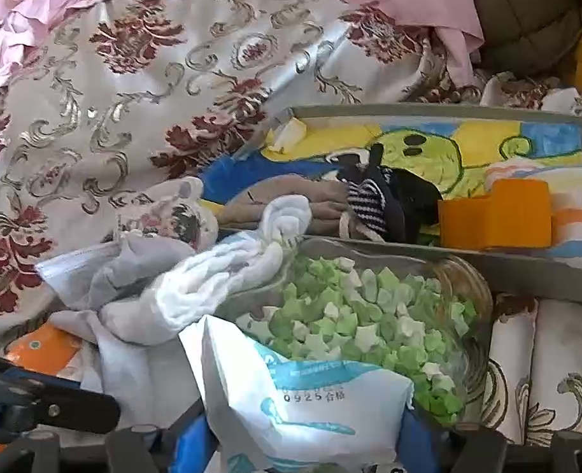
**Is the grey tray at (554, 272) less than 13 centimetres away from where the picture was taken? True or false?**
false

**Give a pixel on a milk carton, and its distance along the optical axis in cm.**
not visible

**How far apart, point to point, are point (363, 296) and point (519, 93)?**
about 48.6 centimetres

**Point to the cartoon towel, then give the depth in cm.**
(426, 138), 48.2 centimetres

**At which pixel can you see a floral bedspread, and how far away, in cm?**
(44, 138), 52.7 centimetres

